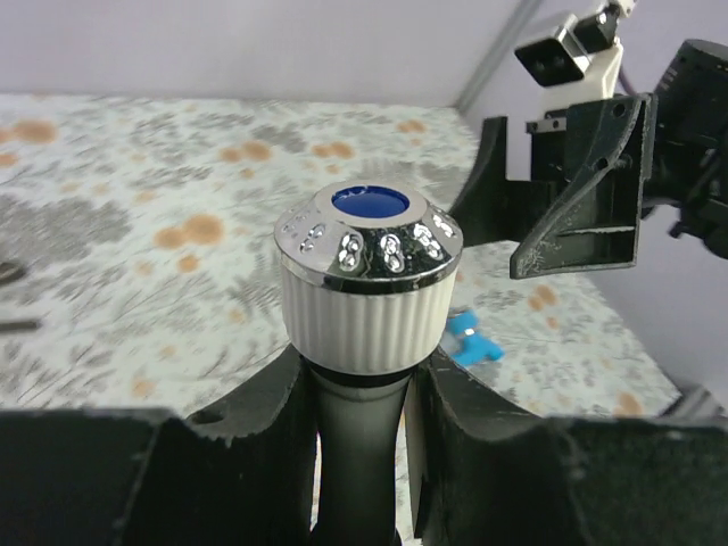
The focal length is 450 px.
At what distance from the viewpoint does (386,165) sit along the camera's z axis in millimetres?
753

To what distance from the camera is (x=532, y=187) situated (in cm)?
33.8

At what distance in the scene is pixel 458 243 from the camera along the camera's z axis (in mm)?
92

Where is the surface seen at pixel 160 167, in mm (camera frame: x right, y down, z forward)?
(-262, -133, 553)

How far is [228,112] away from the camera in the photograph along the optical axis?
66.3cm

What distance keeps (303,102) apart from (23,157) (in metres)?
0.41

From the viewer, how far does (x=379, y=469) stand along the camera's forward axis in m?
0.11

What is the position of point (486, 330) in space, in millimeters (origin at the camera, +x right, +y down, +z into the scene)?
(162, 79, 626)

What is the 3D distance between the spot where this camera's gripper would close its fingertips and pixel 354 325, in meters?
0.06

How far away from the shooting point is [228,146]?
2.044 feet

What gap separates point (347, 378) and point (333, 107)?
2.494 ft

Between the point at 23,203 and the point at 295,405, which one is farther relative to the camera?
the point at 23,203

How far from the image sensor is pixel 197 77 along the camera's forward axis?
63.5 centimetres

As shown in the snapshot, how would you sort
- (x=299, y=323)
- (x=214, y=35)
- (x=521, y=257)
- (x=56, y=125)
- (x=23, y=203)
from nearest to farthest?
(x=299, y=323) → (x=521, y=257) → (x=23, y=203) → (x=56, y=125) → (x=214, y=35)

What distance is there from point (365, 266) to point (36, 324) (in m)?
0.41

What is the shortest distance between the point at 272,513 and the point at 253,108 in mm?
708

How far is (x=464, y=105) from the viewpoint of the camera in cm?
99.8

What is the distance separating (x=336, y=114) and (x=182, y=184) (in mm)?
329

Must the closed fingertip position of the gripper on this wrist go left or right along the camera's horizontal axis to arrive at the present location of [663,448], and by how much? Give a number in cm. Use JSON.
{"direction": "right", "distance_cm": 2.4}

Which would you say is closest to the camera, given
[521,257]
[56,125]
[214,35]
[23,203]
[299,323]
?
[299,323]

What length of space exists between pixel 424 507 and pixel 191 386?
36.3 cm

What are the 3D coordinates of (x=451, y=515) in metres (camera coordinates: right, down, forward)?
(0.015, 0.045, 0.083)

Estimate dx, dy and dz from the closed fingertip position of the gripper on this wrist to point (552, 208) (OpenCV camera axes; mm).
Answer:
(108, -58, 110)

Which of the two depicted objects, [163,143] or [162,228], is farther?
[163,143]

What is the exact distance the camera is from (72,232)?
458 millimetres

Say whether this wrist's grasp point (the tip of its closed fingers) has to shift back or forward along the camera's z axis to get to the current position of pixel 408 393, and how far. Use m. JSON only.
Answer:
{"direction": "back", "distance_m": 0.021}

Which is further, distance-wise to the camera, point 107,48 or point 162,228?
point 107,48
